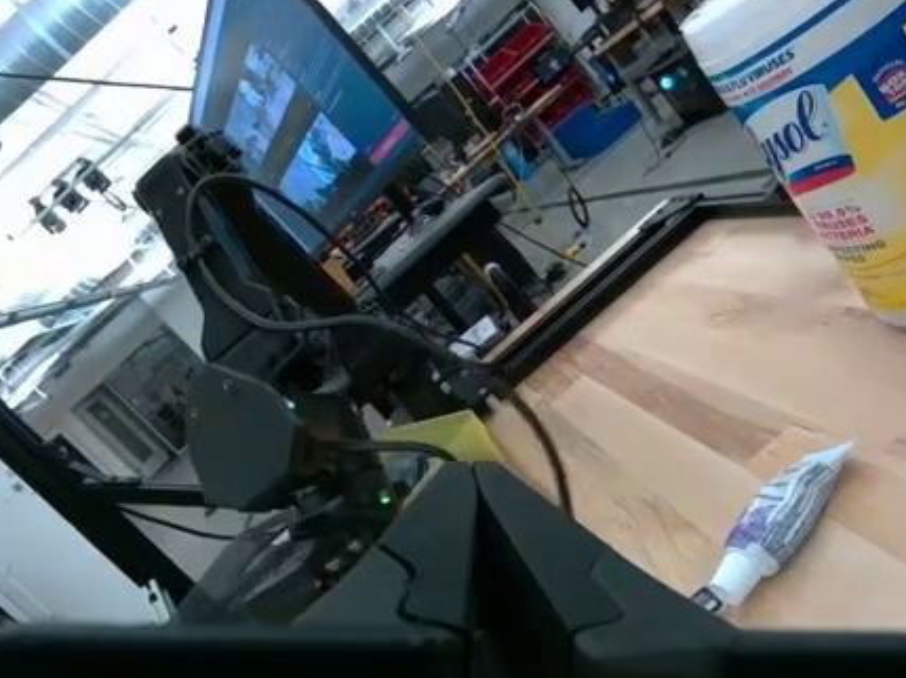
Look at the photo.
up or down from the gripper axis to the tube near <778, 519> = down
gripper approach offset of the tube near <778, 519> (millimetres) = 181
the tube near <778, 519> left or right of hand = right
